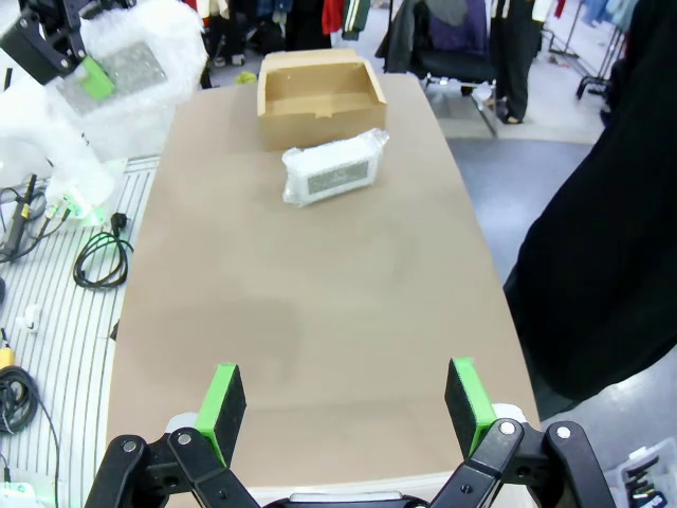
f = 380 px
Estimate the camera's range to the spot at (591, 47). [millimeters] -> 3057
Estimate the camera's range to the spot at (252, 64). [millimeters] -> 2648
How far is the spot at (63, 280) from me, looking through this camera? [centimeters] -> 73.1
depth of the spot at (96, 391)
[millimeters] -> 598
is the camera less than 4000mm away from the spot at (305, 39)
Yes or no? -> Yes
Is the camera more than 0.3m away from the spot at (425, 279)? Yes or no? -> Yes
